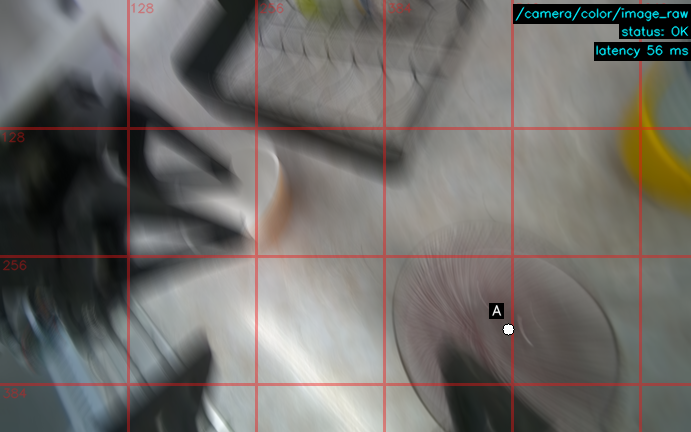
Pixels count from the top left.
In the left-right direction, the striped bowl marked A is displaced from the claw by 5.4 in to the right.
